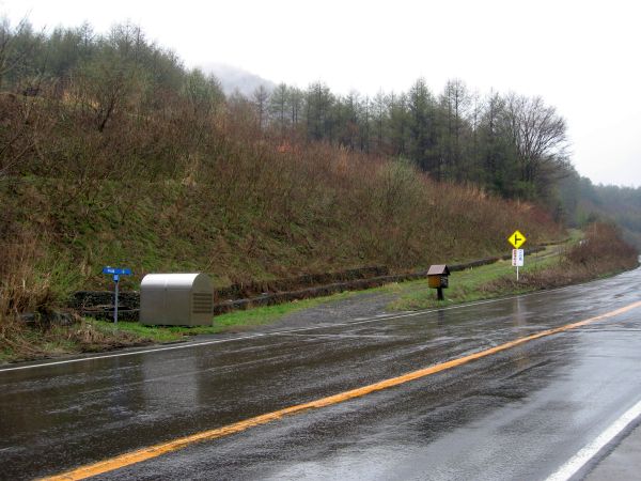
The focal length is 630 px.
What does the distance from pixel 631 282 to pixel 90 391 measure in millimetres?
30867

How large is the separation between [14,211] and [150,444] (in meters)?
14.1

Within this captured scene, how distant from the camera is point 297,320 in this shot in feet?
56.9

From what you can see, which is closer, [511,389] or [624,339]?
[511,389]

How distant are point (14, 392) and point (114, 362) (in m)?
2.37

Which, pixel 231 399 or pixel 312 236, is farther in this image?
pixel 312 236

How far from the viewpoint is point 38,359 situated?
1040 cm

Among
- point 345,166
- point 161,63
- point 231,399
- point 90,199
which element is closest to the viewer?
point 231,399

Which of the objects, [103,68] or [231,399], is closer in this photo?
[231,399]

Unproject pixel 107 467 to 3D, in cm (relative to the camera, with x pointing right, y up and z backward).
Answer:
(-162, -172, -474)

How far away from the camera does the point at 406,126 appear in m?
74.1

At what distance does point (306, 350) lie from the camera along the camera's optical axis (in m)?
11.2

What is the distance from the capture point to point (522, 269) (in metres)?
32.8

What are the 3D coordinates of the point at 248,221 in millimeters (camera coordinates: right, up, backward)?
(-3078, 798, -26703)

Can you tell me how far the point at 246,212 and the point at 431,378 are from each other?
19811 millimetres

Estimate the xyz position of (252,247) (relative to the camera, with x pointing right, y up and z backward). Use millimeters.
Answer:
(-2714, -278, -25031)

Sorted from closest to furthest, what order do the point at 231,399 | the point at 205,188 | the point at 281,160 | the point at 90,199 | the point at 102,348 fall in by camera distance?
the point at 231,399, the point at 102,348, the point at 90,199, the point at 205,188, the point at 281,160

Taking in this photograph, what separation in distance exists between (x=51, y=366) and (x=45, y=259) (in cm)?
594

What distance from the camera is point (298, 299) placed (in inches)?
893

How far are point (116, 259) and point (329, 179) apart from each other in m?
18.7

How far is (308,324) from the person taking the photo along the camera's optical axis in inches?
650

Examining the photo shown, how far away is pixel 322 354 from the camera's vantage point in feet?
34.7

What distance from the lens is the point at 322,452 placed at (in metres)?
5.11
